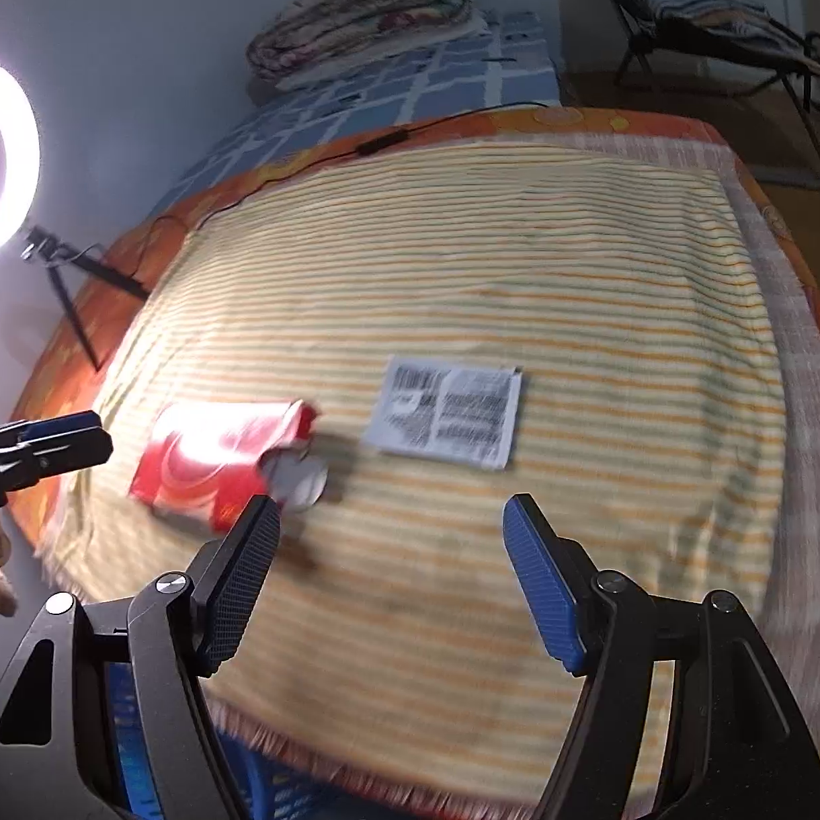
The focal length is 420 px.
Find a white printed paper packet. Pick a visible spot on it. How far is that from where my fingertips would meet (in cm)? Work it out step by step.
Where the fingertips would meet: pixel (394, 507), depth ~ 12.9 cm
White printed paper packet: pixel (446, 419), depth ~ 21.9 cm
Forward = object depth - fingertip depth = 21.9 - 12.9 = 9.0 cm
Right of the fingertips ~ 2.8 cm
Down from the fingertips ~ -2.3 cm
Total distance = sqrt(forward**2 + right**2 + down**2) = sqrt(9.0**2 + 2.8**2 + (-2.3)**2) = 9.7 cm
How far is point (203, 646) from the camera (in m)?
0.061
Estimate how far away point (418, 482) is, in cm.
20.7
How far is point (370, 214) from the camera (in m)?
0.346
